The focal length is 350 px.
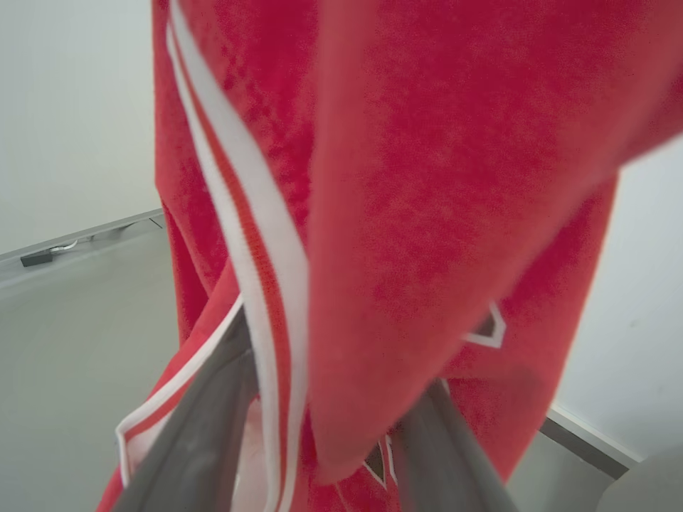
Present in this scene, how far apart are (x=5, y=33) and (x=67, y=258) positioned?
45.9 cm

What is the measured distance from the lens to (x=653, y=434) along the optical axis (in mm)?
487

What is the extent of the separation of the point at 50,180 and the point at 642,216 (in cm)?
94.5

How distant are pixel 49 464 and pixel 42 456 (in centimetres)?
1.8

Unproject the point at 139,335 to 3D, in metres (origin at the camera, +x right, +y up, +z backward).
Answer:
(-0.400, -0.156, -0.664)

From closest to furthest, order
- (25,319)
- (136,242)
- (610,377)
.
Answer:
(610,377) → (25,319) → (136,242)

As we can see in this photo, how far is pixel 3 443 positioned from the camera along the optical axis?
1.519 ft

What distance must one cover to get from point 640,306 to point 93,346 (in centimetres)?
89.1

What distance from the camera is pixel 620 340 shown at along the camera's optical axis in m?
0.484

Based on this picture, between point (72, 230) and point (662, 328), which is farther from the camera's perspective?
point (72, 230)

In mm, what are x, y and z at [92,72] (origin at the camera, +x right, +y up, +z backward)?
(-451, 335, -624)

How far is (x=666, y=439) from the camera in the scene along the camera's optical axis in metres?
0.476

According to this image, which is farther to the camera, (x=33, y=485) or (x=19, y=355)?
(x=19, y=355)

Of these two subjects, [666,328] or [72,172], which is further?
[72,172]

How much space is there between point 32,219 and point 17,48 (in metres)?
0.287

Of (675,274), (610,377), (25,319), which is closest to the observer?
(675,274)

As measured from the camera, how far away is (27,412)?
50.5 cm

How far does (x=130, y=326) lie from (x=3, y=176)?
340 mm

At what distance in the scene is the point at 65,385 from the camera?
0.555 meters

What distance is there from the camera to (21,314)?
0.626 m

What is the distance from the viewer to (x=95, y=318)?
2.172 feet

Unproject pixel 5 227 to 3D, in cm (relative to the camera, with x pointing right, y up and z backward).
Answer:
(-60.7, 5.3, -59.3)

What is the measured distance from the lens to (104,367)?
597mm
